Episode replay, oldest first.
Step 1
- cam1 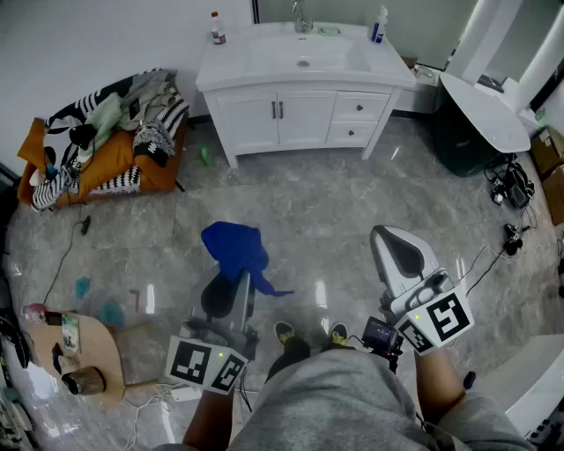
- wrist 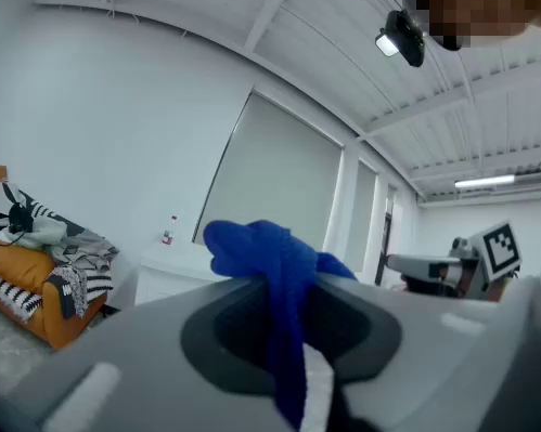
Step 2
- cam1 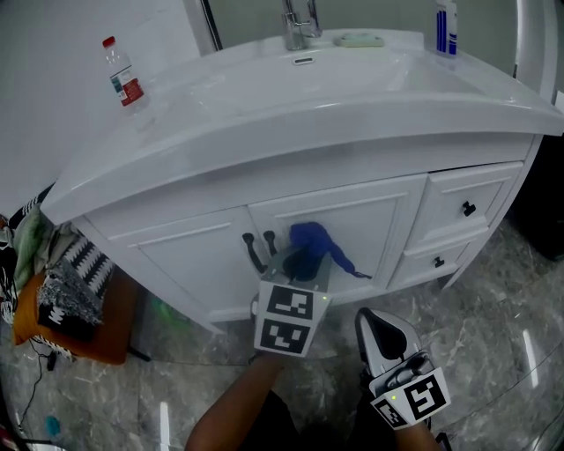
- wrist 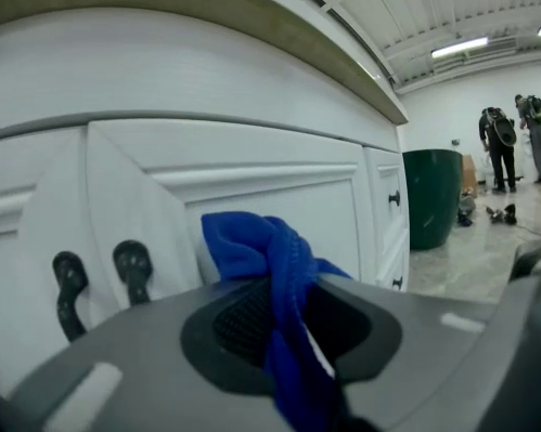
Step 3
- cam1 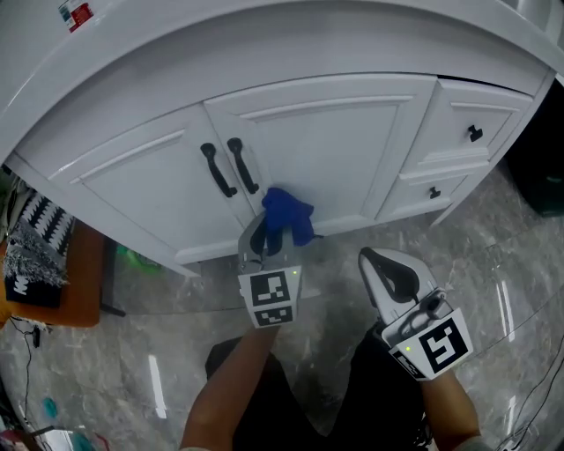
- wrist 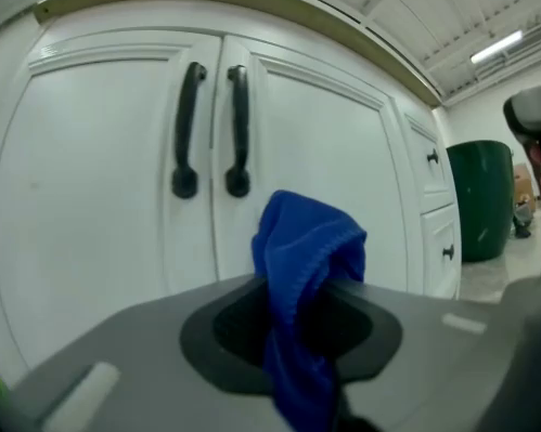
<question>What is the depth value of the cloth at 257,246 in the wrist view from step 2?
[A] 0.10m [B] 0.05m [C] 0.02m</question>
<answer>A</answer>
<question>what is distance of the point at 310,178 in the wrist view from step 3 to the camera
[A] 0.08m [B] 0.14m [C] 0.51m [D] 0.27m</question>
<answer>B</answer>
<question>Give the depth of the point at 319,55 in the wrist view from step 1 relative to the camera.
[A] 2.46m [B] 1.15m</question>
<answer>B</answer>
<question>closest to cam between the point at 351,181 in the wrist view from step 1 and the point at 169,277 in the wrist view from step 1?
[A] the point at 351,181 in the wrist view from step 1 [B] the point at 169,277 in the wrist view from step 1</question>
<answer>B</answer>
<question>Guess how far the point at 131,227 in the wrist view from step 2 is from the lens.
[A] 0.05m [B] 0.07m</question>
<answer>B</answer>
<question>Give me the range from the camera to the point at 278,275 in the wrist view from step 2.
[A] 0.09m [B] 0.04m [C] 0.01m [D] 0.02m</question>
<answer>A</answer>
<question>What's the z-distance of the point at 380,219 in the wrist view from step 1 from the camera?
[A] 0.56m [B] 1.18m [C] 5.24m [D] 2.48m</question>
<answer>D</answer>
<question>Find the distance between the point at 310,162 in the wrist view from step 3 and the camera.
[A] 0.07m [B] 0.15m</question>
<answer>B</answer>
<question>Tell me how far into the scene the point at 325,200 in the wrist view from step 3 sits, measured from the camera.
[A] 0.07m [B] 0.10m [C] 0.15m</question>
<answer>C</answer>
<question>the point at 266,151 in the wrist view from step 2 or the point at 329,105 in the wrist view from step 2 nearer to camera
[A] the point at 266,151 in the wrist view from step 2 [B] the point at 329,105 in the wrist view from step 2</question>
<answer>A</answer>
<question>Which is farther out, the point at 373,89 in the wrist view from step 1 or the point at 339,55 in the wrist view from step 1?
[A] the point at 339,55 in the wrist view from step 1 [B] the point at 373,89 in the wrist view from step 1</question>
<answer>B</answer>
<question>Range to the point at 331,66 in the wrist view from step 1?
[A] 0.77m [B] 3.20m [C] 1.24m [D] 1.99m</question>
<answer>C</answer>
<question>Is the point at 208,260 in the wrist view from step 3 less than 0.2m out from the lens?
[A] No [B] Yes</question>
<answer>B</answer>
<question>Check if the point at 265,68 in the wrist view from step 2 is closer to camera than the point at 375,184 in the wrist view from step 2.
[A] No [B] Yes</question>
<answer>B</answer>
